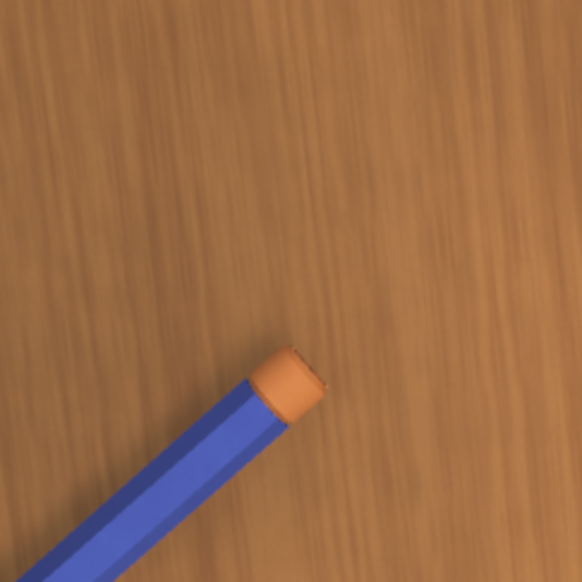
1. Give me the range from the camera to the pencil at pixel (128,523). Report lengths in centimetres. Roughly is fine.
About 16 cm.
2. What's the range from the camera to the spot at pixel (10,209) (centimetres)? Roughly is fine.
About 17 cm.
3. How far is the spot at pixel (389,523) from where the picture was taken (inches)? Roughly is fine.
Around 7 in.
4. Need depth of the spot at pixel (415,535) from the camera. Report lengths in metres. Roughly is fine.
Roughly 0.17 m.
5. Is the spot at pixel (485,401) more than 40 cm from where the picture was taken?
no
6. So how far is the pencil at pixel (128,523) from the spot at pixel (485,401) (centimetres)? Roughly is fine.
The distance is about 6 cm.
